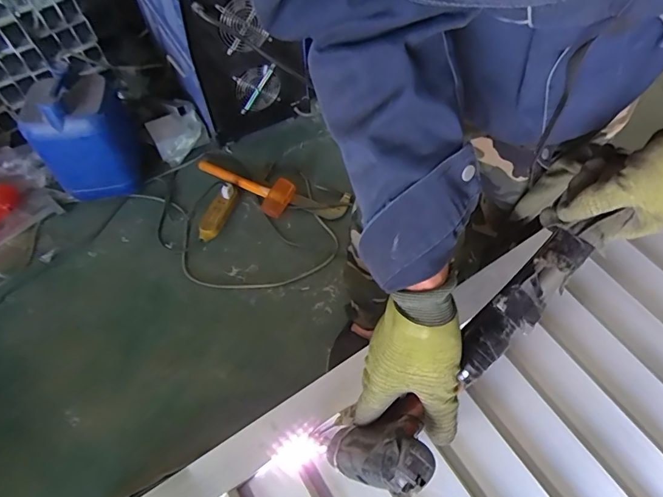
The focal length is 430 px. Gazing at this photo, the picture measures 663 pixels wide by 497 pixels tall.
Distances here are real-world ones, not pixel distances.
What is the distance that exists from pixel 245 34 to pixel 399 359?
3.387ft

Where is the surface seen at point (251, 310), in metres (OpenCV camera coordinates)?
(-0.203, 0.160, 1.119)

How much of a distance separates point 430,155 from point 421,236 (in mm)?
64

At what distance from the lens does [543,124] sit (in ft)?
1.580

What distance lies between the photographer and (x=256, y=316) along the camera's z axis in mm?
1114

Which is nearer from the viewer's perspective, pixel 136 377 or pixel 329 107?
pixel 329 107

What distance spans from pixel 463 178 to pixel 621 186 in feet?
0.488

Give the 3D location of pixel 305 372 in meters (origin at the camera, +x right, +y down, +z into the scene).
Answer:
(-0.060, 0.297, 1.036)

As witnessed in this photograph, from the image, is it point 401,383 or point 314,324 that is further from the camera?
point 314,324

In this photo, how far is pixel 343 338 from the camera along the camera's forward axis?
1066mm

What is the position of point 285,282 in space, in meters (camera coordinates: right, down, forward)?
(-0.119, 0.091, 1.146)

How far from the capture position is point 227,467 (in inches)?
20.38

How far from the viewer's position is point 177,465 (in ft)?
3.072

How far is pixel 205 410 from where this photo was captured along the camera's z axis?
39.23 inches

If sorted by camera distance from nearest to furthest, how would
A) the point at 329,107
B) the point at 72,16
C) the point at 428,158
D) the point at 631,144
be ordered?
the point at 428,158 < the point at 329,107 < the point at 631,144 < the point at 72,16

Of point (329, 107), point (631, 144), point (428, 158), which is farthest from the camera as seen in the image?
point (631, 144)

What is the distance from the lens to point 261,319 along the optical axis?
111.0cm

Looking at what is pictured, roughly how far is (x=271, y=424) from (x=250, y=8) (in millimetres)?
994

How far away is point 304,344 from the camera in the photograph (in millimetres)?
1085

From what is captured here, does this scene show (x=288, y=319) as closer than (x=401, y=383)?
No

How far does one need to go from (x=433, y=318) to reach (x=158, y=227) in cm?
109.8

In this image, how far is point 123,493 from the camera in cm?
90.2

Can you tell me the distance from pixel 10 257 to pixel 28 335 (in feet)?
0.825
